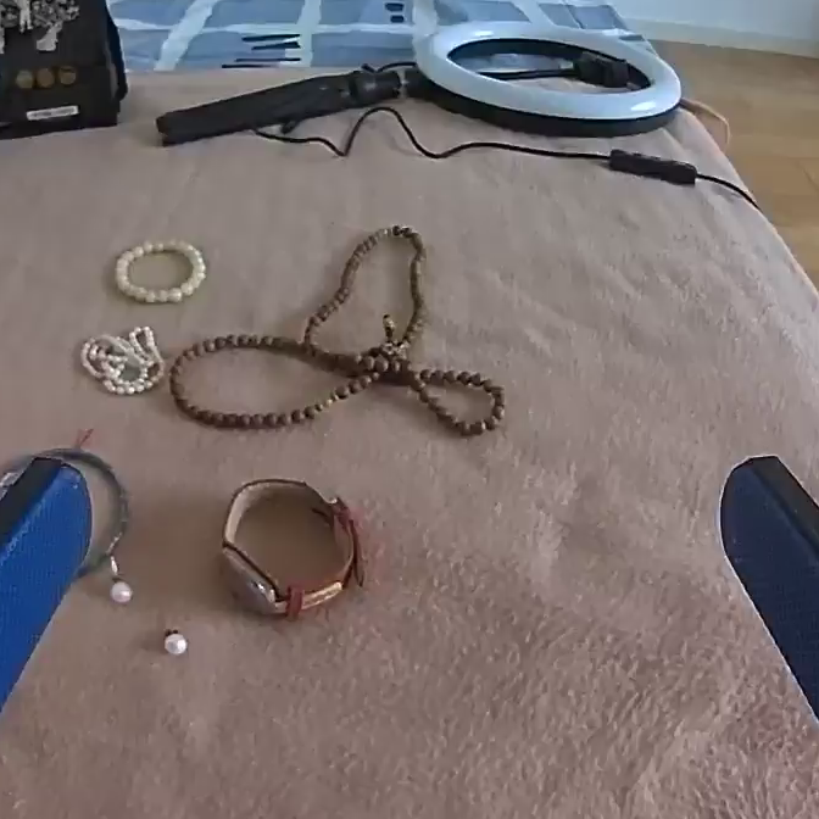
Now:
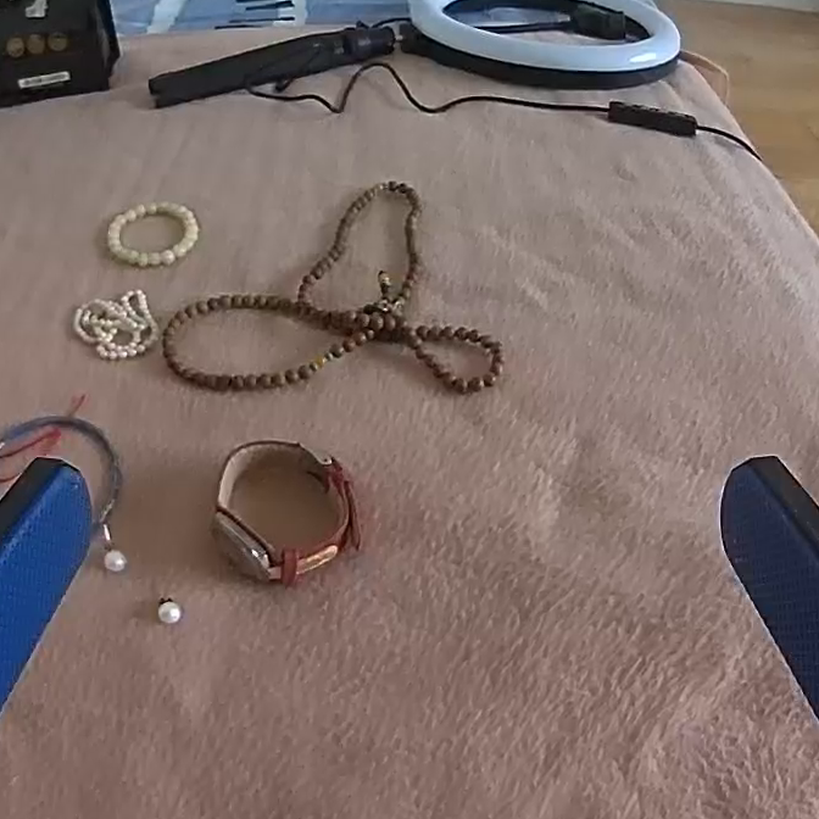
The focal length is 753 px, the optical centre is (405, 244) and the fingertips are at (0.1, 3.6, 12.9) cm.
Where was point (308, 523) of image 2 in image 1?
[313, 559]
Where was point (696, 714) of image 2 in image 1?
[691, 748]
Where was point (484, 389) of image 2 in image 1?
[486, 432]
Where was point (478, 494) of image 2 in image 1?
[481, 534]
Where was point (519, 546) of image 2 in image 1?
[520, 585]
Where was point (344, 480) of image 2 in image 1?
[349, 519]
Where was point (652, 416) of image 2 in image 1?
[651, 460]
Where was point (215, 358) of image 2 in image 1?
[222, 396]
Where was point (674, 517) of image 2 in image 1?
[672, 557]
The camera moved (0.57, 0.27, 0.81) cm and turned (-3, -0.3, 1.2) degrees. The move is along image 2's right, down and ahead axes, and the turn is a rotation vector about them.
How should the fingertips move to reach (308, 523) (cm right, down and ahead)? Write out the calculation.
Match in image 1: (313, 559)
Lens distortion: significant, but it mostly cancels in the depth
Corrected for the turn = (313, 559) rotated by (3, 0.3, -1.2) degrees = (325, 515)
Parallax in x = 325 − 308 = 17 px
Pixels from centre = 325 − 405 = -80 px
Depth = (focal length × move right − pixels from centre × move ahead) ÷ parallax = (753 × 0.57 − (-80) × 0.81) ÷ 17 = (429.21 − (-64.8)) ÷ 17 = 494.01 ÷ 17 = 29.1 cm
Right of the camera ≈ -4.0 cm
Down from the camera ≈ 11.4 cm
Offset = (right, down, depth) − fingertips = (-4.0, 11.4, 29.1) − (0.1, 3.6, 12.9) = (-4.1, 7.8, 16.2) cm
Between the fingers? no
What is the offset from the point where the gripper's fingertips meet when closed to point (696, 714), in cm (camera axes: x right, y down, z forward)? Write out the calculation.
Match in image 1: (691, 748)
Lens distortion: too large to triangulate
Estimated depth ≈ 21.6 cm
Right of the camera ≈ 10.4 cm
Down from the camera ≈ 16.8 cm
Offset = (right, down, depth) − fingertips = (10.4, 16.8, 21.6) − (0.1, 3.6, 12.9) = (10.3, 13.2, 8.7) cm
Between the fingers? no
